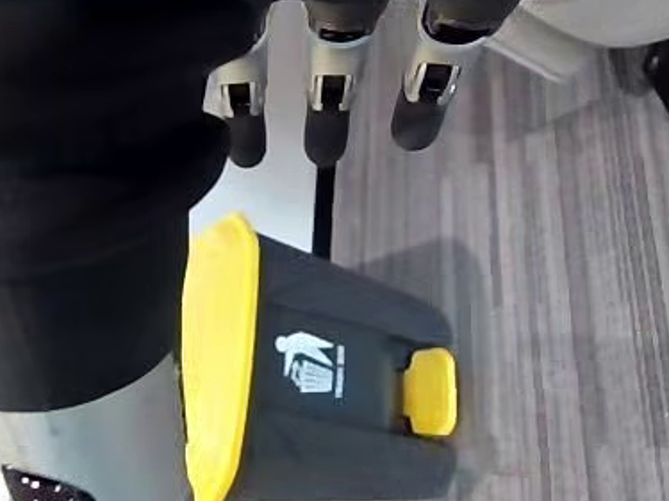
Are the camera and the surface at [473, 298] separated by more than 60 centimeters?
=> yes
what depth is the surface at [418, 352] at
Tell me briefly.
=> Roughly 80.9 centimeters.
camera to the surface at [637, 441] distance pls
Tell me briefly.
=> Somewhere near 65.3 centimeters.
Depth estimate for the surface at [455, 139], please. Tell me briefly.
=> 94.9 centimeters.
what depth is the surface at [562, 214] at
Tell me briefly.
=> Around 80.0 centimeters.
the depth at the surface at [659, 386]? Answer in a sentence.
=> Its depth is about 65.9 centimeters.
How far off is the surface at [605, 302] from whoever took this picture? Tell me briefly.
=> Roughly 72.5 centimeters.
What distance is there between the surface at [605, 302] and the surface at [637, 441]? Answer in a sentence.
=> It comes to 16.5 centimeters.
